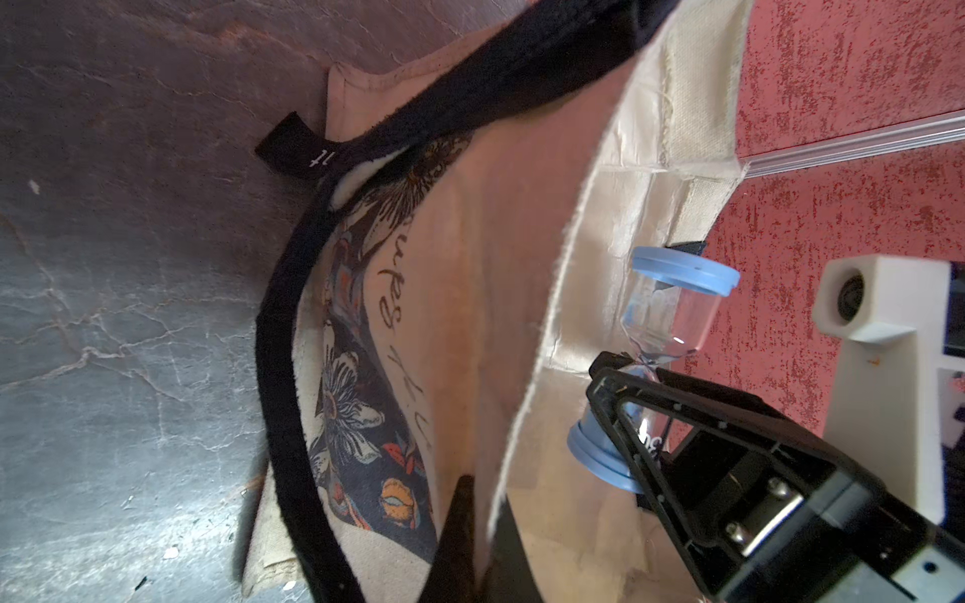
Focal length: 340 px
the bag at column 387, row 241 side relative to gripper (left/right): left
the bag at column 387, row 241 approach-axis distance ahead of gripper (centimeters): 6.5
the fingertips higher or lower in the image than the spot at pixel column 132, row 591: higher
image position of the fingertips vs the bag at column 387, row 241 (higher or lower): lower
